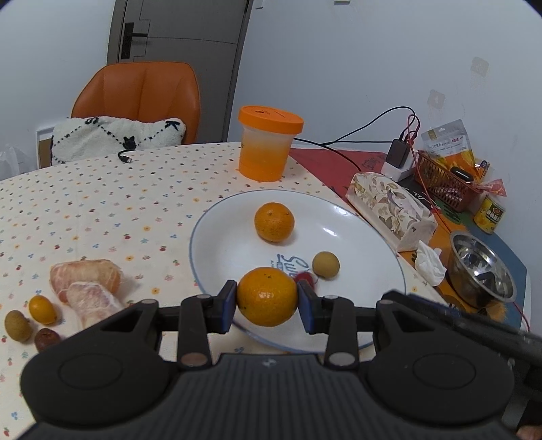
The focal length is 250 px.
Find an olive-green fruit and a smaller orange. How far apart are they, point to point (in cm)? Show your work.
Olive-green fruit: pixel (326, 265), depth ≈ 23.4 cm
Smaller orange: pixel (273, 219), depth ≈ 25.5 cm
Offset across the image ≈ 6.6 cm
Depth offset = 25.5 − 23.4 = 2.1 cm
Straight-line distance = √(offset across the image² + depth offset²) = √(6.6² + 2.1²) = 6.9 cm
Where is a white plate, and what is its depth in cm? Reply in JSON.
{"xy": [226, 248], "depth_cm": 24.2}
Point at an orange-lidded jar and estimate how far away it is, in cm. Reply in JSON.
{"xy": [270, 130], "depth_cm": 33.9}
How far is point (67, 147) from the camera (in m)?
0.55
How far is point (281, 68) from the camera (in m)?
1.15
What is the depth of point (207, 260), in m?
0.21
